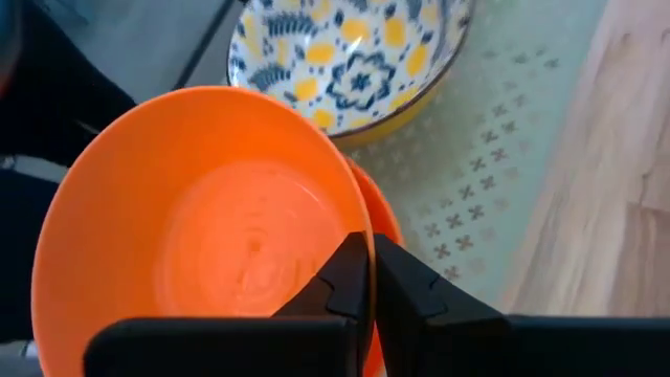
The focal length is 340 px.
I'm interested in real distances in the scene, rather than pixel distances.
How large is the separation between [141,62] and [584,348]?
6.955ft

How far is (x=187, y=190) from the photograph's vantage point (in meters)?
0.15

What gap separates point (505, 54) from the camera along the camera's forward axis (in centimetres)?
33.1

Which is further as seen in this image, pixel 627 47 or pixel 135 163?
pixel 627 47

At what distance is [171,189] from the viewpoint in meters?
0.15

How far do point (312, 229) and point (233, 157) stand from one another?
0.152 feet

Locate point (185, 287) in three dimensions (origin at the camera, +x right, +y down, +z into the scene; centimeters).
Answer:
(-6.5, 4.1, 14.5)

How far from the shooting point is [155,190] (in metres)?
0.14

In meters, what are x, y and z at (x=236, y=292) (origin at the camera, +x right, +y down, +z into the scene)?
(-0.042, 0.042, 0.139)

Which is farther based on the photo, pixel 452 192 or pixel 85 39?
pixel 85 39

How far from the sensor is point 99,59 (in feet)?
6.22

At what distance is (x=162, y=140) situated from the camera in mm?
135

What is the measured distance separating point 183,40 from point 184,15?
17.8 cm

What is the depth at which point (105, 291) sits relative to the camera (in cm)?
13.3

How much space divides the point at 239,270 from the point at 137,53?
2.08 metres

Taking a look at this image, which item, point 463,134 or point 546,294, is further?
point 463,134

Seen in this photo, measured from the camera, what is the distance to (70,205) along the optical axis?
0.13 m

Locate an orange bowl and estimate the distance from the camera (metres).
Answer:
(200, 241), 0.147 metres
